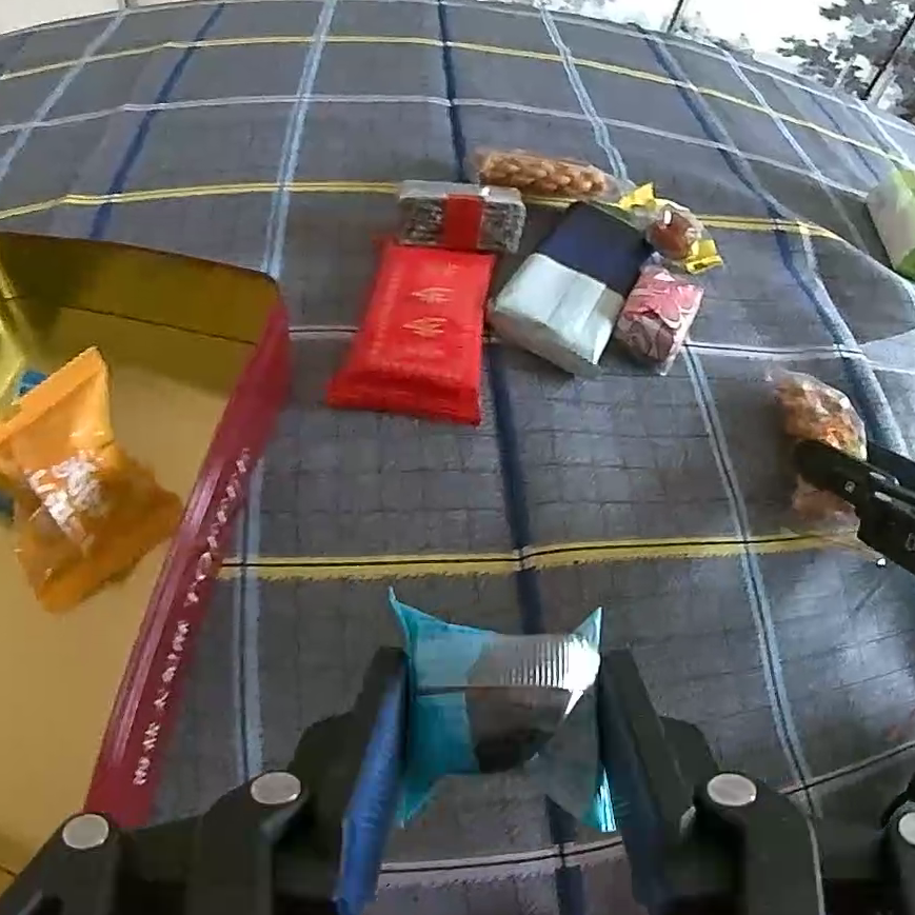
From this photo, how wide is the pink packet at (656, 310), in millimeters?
About 33 millimeters, judging by the image.
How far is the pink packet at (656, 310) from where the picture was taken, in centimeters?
28.9 centimeters or so.
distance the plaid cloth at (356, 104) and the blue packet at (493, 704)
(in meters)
Looks like 0.406 meters.
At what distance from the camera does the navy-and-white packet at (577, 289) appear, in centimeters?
Roughly 29.4 centimeters from the viewpoint.
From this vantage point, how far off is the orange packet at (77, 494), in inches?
It's roughly 7.3 inches from the lens.
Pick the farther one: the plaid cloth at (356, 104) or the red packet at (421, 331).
The plaid cloth is more distant.
